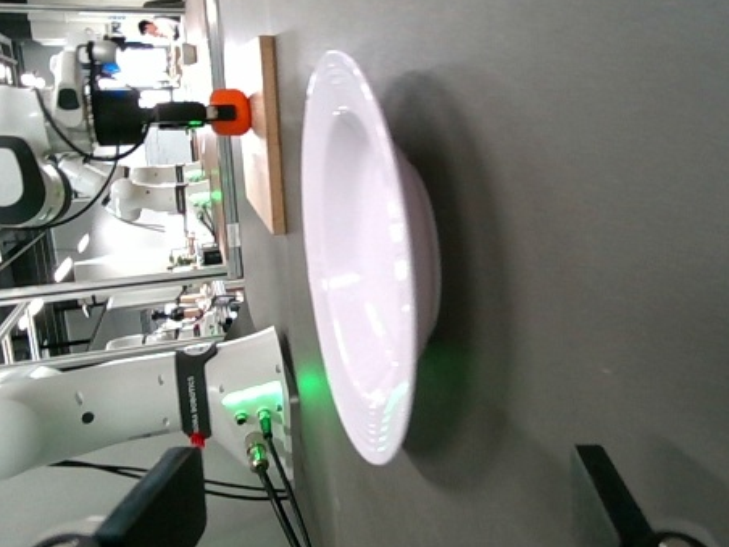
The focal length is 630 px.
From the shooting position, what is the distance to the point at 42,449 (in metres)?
0.786

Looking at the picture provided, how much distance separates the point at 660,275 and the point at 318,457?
596 mm

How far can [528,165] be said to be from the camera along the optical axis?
210mm

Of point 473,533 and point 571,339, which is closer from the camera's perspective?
point 571,339

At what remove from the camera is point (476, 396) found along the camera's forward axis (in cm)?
27.2

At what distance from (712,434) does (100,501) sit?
3.016 ft

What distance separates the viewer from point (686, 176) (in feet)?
0.465

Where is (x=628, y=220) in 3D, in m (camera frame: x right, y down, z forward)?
(0.072, -0.014, 0.164)

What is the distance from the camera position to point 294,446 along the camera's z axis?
855 millimetres

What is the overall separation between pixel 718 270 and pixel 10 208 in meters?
0.678

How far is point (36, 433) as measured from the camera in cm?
77.7

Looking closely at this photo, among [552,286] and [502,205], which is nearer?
[552,286]

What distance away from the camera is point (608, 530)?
0.380 feet

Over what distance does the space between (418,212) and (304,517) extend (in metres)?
0.682

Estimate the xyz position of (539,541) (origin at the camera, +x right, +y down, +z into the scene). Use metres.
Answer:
(0.066, 0.100, 0.232)

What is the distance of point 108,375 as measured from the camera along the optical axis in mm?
832

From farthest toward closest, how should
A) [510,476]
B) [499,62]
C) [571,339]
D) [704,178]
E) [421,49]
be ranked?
[421,49]
[510,476]
[499,62]
[571,339]
[704,178]

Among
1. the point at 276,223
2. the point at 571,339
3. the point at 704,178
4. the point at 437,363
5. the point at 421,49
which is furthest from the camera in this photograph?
the point at 276,223

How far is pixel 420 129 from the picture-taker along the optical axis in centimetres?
30.1

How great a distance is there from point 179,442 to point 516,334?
2.726 ft

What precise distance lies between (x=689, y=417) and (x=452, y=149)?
0.154 metres

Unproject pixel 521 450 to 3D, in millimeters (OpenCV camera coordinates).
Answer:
(61, 68, 238)

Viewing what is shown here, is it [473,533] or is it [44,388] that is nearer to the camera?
[473,533]
